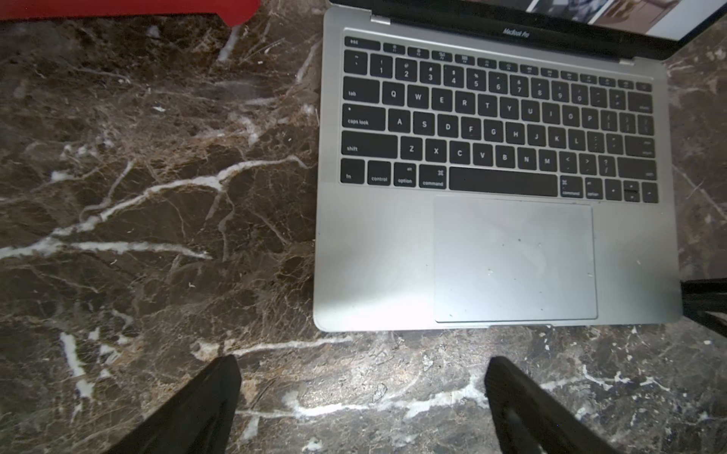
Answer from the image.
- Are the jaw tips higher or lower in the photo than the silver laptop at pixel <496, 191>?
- In the photo, the jaw tips appear lower than the silver laptop at pixel <496, 191>.
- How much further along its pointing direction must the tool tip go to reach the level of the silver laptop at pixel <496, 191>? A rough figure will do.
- It's 12 centimetres.
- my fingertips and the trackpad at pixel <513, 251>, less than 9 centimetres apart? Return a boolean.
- False
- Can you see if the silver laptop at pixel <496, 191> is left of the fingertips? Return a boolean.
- False
